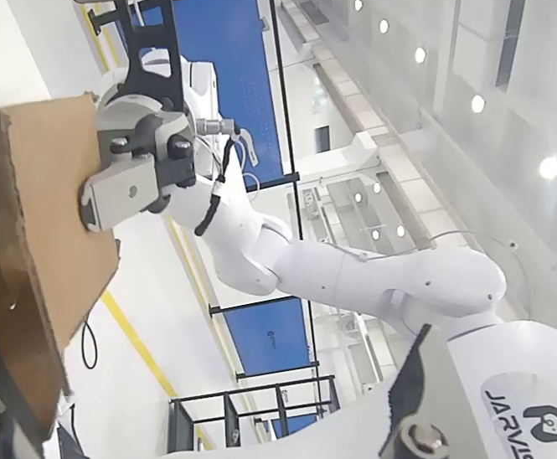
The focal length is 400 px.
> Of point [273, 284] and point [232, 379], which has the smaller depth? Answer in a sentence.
Point [273, 284] is closest.
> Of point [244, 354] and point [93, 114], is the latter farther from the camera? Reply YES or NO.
NO
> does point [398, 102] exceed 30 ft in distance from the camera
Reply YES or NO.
NO
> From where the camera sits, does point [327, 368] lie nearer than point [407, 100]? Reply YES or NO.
YES
